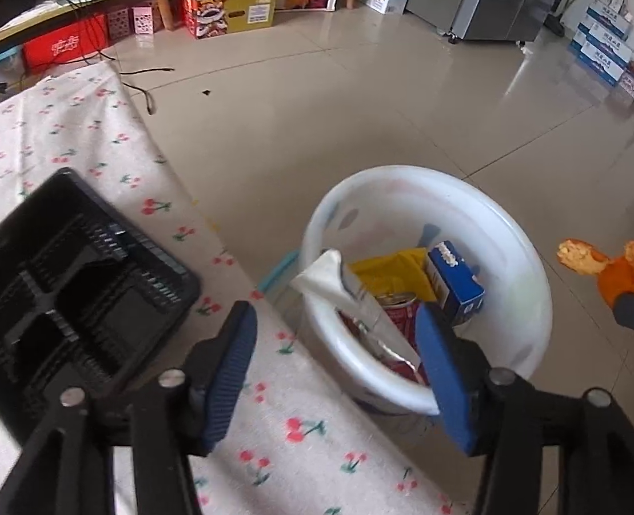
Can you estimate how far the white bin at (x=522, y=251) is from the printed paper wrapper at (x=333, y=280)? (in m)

My estimate is 0.167 m.

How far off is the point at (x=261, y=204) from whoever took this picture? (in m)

0.613 m from the camera.

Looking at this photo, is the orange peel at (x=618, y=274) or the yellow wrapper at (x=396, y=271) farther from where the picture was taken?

The yellow wrapper sits farther back.

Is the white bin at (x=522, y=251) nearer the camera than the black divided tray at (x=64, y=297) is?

nope

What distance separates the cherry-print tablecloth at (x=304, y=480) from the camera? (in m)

Somewhere near 0.138 m.

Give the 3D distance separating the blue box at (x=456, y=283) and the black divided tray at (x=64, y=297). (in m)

roughly 0.264 m

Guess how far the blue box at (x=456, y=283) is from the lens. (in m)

Roughly 0.265 m from the viewpoint.

